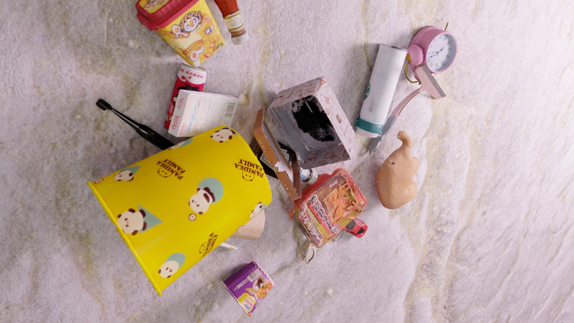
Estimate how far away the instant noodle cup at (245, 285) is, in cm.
103.2
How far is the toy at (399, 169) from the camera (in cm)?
111.6
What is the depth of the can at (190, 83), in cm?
80.1
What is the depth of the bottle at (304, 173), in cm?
97.0
